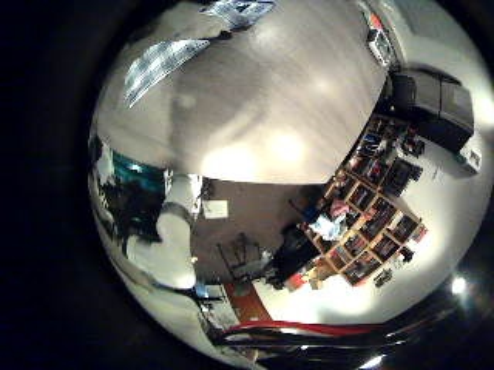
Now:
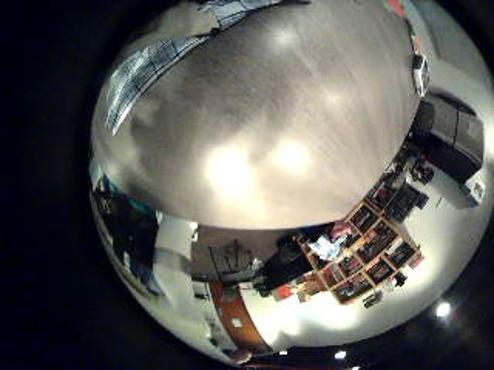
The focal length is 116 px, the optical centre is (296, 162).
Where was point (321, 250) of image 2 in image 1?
[323, 229]
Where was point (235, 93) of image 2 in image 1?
[220, 83]
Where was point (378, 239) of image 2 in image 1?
[379, 216]
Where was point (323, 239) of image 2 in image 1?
[323, 219]
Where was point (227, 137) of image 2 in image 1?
[217, 108]
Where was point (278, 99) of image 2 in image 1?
[243, 83]
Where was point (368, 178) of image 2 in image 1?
[338, 140]
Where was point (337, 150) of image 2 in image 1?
[293, 112]
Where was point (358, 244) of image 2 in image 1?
[360, 222]
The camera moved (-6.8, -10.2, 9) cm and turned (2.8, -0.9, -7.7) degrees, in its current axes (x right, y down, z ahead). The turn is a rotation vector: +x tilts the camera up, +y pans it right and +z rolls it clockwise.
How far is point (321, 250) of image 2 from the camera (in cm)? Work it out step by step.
Match in image 1: (323, 229)
Lens distortion: too large to triangulate
Estimated depth ≈ 104.8 cm
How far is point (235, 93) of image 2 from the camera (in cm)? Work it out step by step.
Match in image 1: (220, 83)
Lens distortion: too large to triangulate
Estimated depth ≈ 11.0 cm
